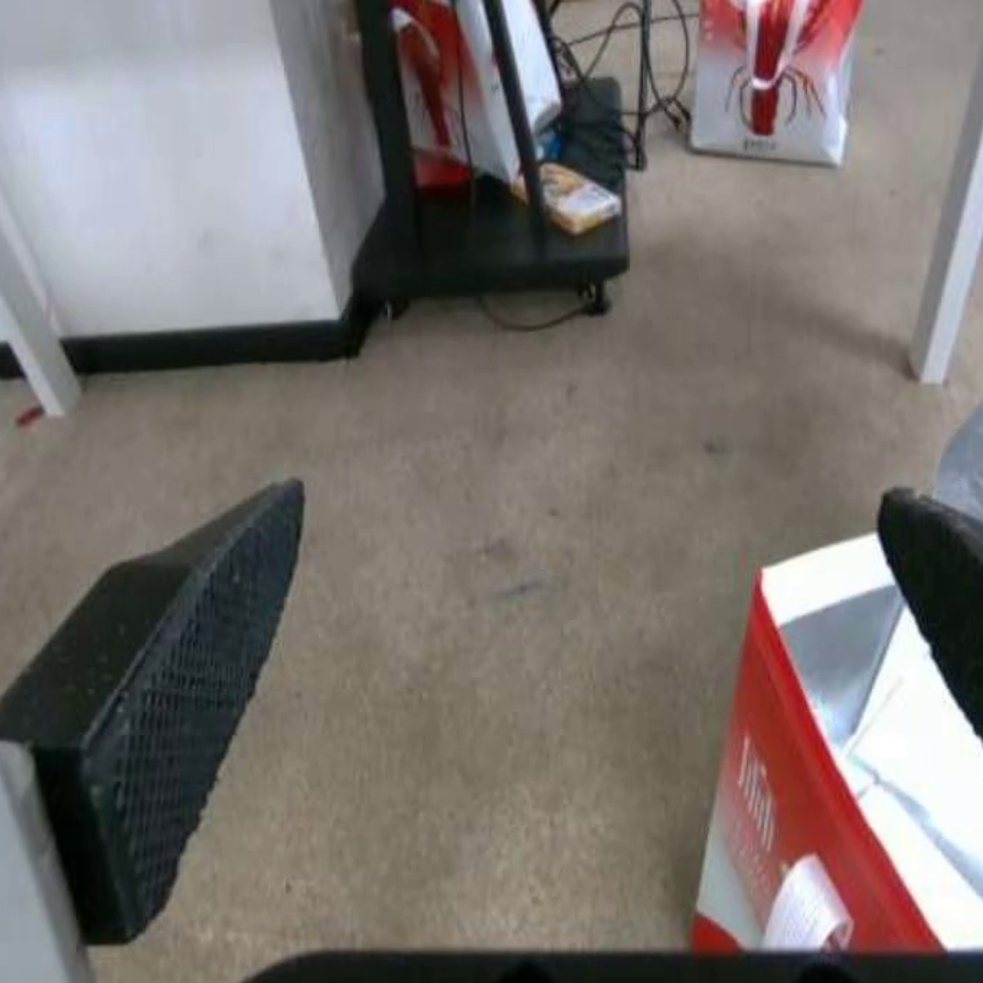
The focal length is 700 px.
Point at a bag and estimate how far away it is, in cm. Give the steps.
Position in the image: (779, 13)
Edges: (700, 46), (851, 58)
Apparent size = √((851 − 700)² + (58 − 46)²) = 151 px
Physical size ≈ 26.5 cm
Distance = focal length × physical size ÷ apparent size = 700 × 26.5 ÷ 151 = 122.8 cm
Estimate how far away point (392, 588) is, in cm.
74.7
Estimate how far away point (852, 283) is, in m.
1.053
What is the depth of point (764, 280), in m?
1.081
